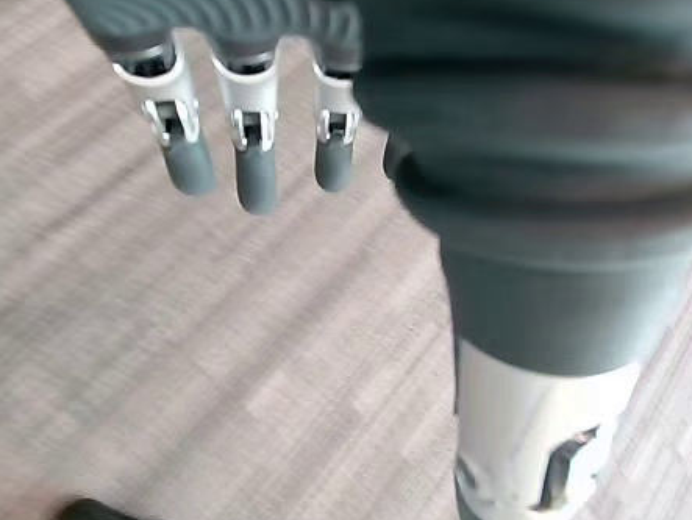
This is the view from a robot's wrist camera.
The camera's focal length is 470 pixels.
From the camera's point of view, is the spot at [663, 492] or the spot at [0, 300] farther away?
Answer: The spot at [663, 492].
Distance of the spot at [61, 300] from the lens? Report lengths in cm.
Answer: 51.4 centimeters.
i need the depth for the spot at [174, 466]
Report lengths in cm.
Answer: 53.3 centimeters.
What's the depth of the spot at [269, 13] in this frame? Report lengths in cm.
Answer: 7.5 centimeters.
